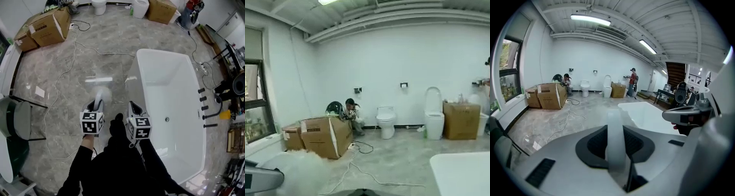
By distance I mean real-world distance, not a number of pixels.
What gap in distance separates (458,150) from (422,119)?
127.2 centimetres

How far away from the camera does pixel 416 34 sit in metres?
2.69

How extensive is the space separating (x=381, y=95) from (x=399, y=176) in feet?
6.69

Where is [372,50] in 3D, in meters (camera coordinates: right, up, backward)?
(0.107, 1.132, -2.958)

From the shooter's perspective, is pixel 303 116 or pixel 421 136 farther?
pixel 303 116

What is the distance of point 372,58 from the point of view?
116.93 inches

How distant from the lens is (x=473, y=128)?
176.4 centimetres

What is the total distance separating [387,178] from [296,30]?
11.489 feet

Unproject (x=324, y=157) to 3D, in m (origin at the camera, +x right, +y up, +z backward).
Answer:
(-0.684, -0.891, -1.681)

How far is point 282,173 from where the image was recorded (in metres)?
0.13

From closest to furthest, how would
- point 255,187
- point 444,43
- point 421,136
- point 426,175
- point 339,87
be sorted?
point 255,187
point 426,175
point 421,136
point 444,43
point 339,87

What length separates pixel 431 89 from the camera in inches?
95.33

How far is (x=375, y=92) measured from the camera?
3.01 m

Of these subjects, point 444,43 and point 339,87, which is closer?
point 444,43

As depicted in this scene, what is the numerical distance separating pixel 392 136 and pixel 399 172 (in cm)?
120.7

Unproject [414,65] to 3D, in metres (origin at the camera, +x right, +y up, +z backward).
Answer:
(1.032, 0.761, -2.733)

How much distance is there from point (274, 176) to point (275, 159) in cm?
4.1

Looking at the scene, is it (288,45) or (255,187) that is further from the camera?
(288,45)

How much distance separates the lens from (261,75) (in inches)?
77.33

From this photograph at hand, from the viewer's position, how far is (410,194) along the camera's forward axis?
2.790 feet

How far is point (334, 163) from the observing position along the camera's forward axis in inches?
61.04

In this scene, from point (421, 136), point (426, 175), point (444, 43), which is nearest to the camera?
point (426, 175)

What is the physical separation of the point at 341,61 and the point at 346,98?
3.097 ft
